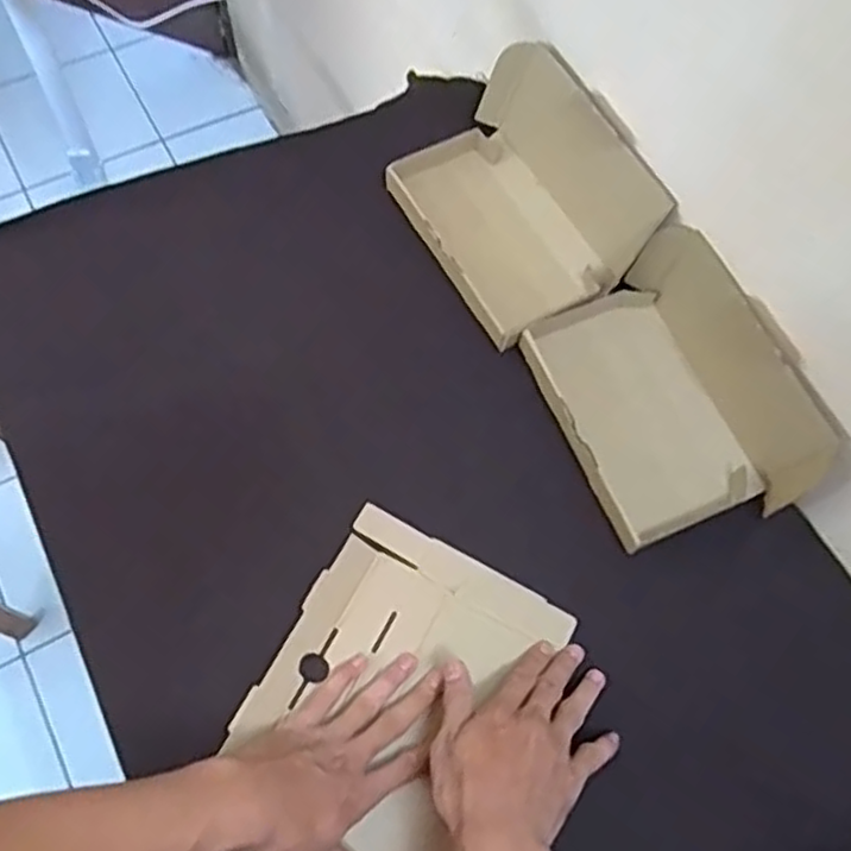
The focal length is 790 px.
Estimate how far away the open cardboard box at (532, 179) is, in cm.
69.4
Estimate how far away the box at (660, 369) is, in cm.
63.6
